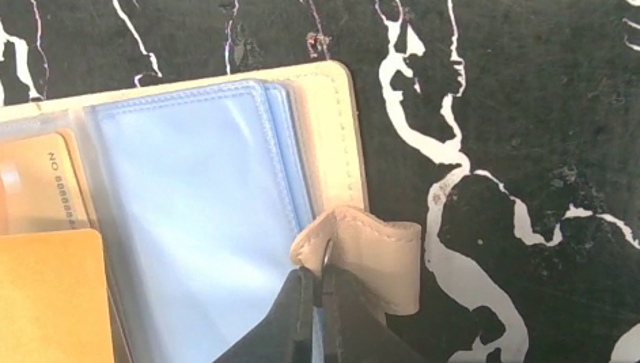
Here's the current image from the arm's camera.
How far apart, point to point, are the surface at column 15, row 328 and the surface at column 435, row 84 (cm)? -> Straight line: 12.7 cm.
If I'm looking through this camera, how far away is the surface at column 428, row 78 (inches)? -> The depth is 5.1 in.
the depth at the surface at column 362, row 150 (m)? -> It's about 0.143 m away.
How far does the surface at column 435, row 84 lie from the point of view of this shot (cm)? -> Roughly 13.1 cm from the viewpoint.
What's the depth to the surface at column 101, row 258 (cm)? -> It's about 16.5 cm away.
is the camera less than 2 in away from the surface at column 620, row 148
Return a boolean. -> False
